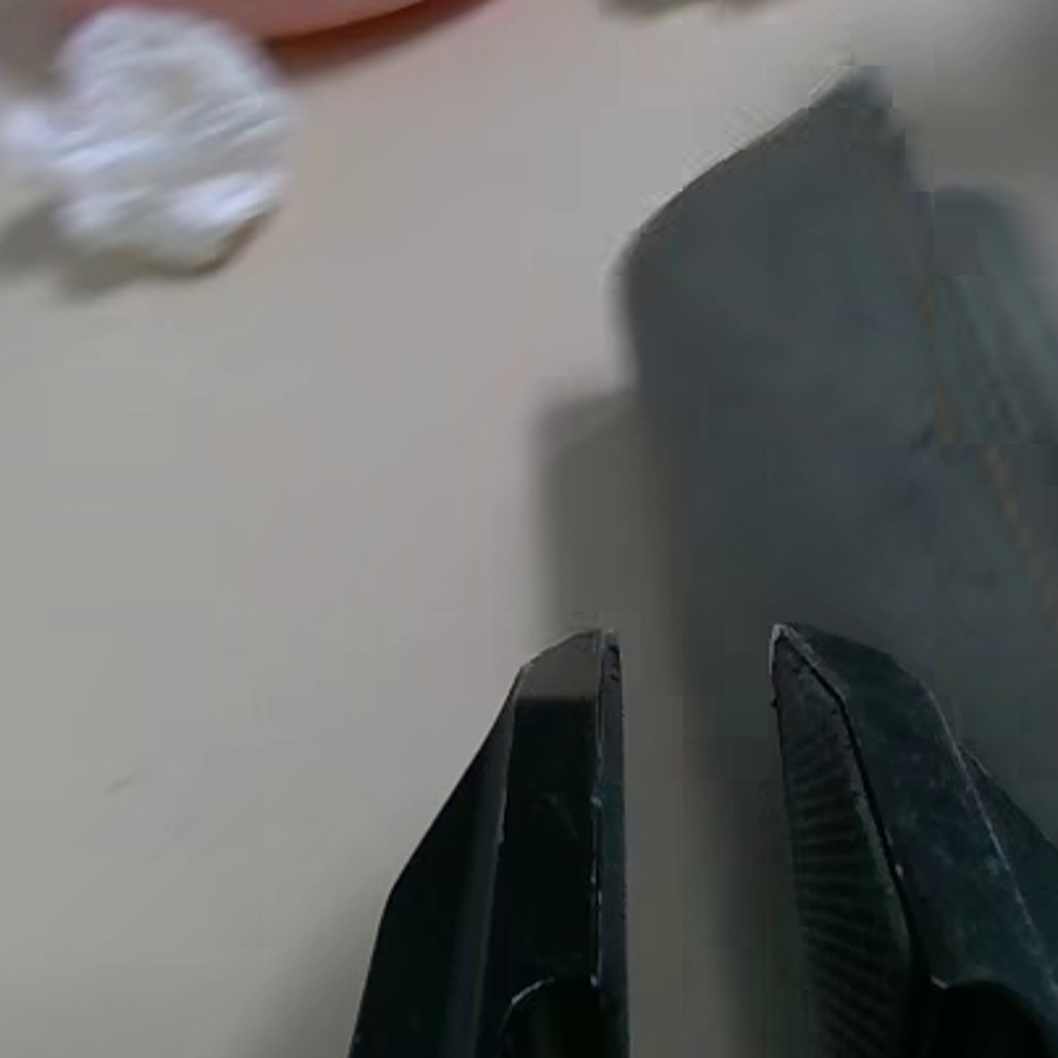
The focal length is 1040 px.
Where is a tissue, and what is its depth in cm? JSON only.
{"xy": [158, 148], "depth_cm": 22.7}
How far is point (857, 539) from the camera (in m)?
0.110
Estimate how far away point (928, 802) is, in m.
0.068
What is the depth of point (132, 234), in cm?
22.5
